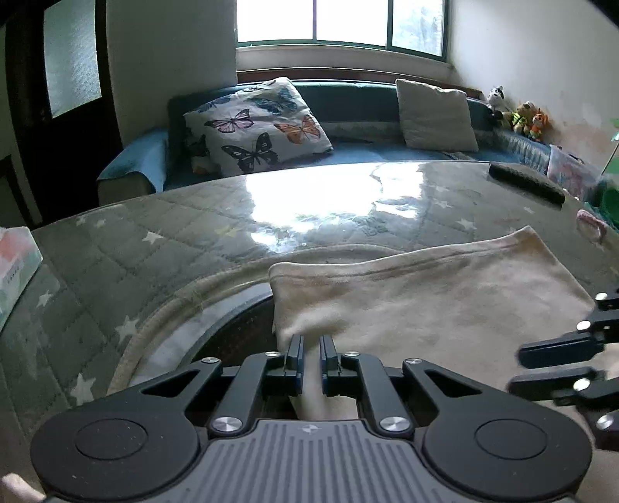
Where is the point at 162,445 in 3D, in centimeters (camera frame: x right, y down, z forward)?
(-3.2, 3.7, 4.8)

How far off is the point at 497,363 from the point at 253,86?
5.342 feet

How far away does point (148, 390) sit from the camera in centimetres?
7.2

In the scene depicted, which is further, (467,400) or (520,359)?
(520,359)

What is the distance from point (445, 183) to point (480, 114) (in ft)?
6.596

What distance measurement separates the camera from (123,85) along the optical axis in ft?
3.822

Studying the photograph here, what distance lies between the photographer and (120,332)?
179mm

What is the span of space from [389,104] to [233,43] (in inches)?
41.24

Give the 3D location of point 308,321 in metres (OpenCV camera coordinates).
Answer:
(-0.003, 0.031, 0.187)

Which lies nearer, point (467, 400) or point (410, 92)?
point (467, 400)

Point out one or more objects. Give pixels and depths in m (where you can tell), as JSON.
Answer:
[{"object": "butterfly pillow", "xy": [255, 124], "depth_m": 1.205}, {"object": "bright window", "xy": [341, 23]}, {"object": "blue sofa", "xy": [363, 151], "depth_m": 1.465}, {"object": "plain cream pillow", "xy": [435, 114], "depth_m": 1.554}, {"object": "shiny table", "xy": [185, 231], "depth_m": 0.276}]

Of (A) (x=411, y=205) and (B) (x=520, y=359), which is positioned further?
(A) (x=411, y=205)

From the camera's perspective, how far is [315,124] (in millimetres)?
1343

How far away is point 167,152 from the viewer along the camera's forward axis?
122.4 centimetres

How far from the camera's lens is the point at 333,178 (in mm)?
371

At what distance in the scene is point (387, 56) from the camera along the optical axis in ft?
6.447

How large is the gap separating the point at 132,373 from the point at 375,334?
16.5cm

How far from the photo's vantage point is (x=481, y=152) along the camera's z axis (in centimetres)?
165.0
